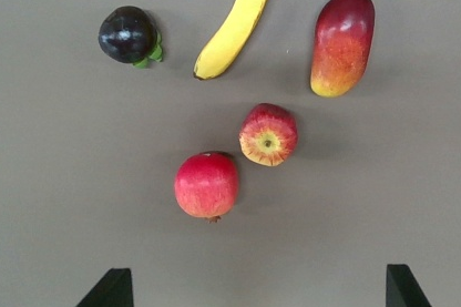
(1) If this photo were printed on thin paper, held up to a light and viewed from the back, on which side would the small dark purple fruit at pixel (129, 37) be: left or right?
Solution: right
(2) In the image, which direction should the small dark purple fruit at pixel (129, 37) be nudged to increase its distance from the red-and-yellow mango-like fruit at pixel (346, 19), right or left?
Solution: left
(3) Would pushing the red-and-yellow mango-like fruit at pixel (346, 19) to the right, as seen from the camera, move it toward the red-yellow apple at pixel (269, 133)?
Solution: no
(4) Discarding the one that sits higher in the picture, which of the red-yellow apple at pixel (269, 133) or the small dark purple fruit at pixel (129, 37) is kept?
Solution: the red-yellow apple
(5) Scanning the photo from top to bottom, which of the red-and-yellow mango-like fruit at pixel (346, 19) or the red-yellow apple at pixel (269, 133) would you reach first?
Solution: the red-and-yellow mango-like fruit
